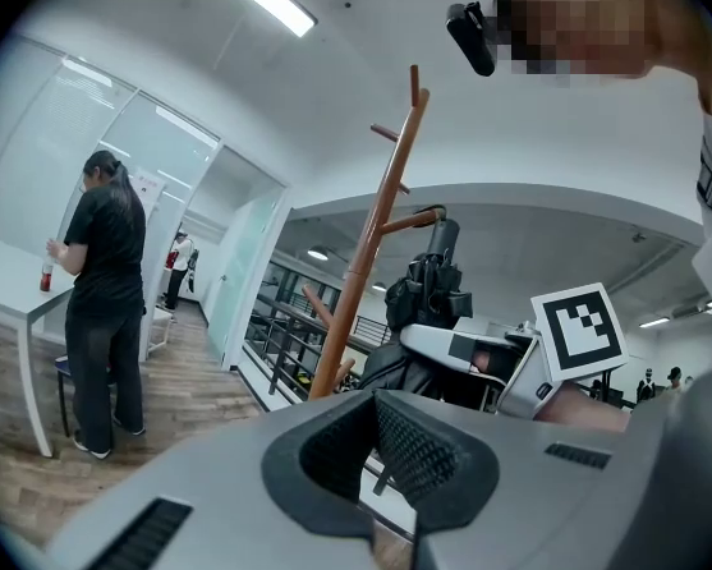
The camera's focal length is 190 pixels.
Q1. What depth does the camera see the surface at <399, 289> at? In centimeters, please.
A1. Its depth is about 21 centimeters.

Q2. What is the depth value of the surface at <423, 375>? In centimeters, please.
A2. Approximately 16 centimeters.

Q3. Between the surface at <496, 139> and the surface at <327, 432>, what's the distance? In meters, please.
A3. Around 1.85 meters.

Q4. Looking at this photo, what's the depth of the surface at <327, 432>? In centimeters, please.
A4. Roughly 6 centimeters.

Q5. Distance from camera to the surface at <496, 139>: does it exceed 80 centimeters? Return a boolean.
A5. True

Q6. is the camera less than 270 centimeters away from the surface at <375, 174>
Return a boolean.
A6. True

